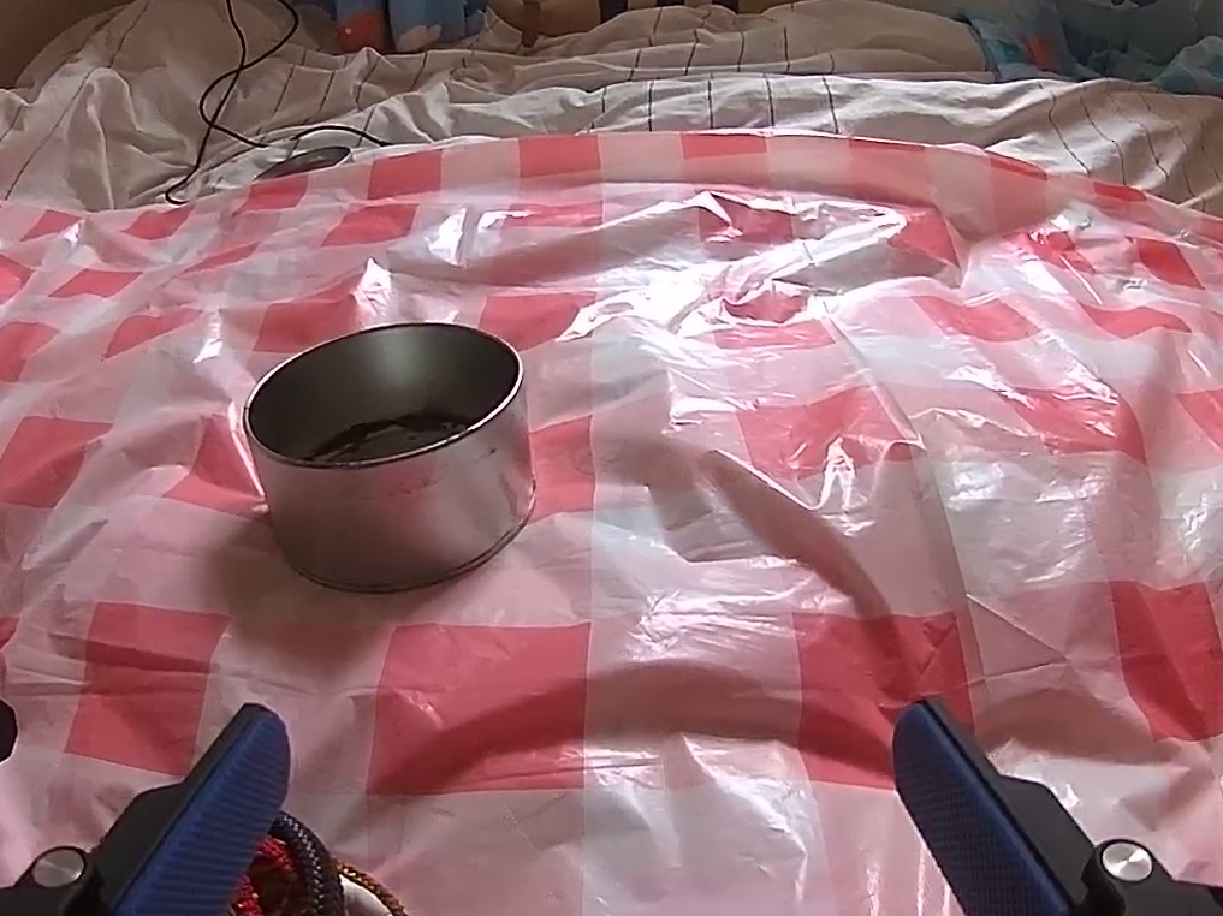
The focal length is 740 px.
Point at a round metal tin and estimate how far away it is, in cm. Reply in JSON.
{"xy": [395, 482], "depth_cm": 21.5}
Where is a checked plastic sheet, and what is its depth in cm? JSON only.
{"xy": [707, 662], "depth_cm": 19.3}
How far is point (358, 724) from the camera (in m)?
0.19
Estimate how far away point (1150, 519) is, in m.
0.21
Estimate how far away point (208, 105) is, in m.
0.64
